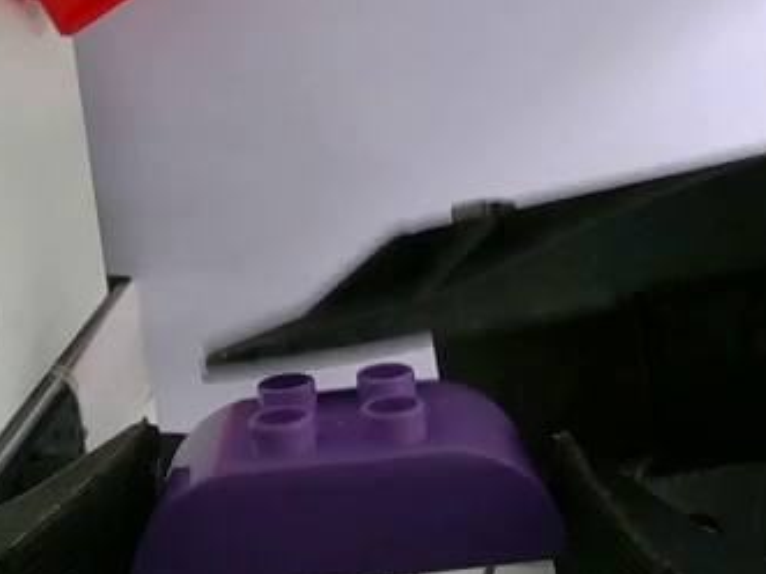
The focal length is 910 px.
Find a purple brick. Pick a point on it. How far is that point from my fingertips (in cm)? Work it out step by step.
Where the fingertips would meet: pixel (354, 442), depth ≈ 14.9 cm
Purple brick: pixel (348, 491), depth ≈ 12.7 cm
Forward = object depth - fingertip depth = 12.7 - 14.9 = -2.2 cm
Right of the fingertips ≈ 0.0 cm
Down from the fingertips ≈ 0.4 cm
Distance = sqrt(forward^2 + right^2 + down^2) = sqrt((-2.2)^2 + 0.0^2 + 0.4^2) = 2.2 cm
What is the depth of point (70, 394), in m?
0.717
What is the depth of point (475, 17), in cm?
76.3
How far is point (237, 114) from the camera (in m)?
0.806
